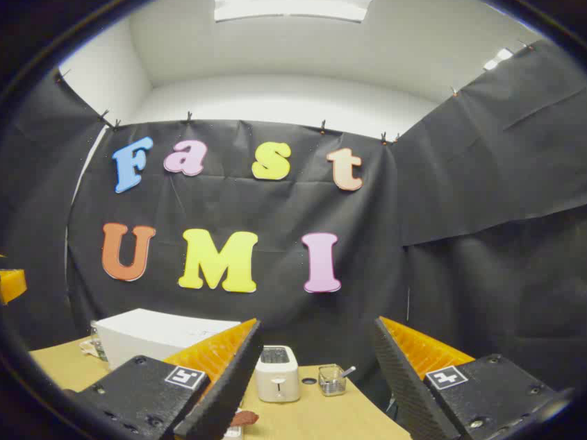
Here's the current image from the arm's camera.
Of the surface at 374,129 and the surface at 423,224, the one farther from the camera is the surface at 374,129.
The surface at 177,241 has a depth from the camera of 95.5 cm.
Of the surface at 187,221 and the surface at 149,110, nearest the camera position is the surface at 187,221.
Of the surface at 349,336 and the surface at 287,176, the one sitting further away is the surface at 287,176.
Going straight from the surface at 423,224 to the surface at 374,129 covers 89.3 cm.
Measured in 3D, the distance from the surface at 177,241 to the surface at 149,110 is 119.6 cm.
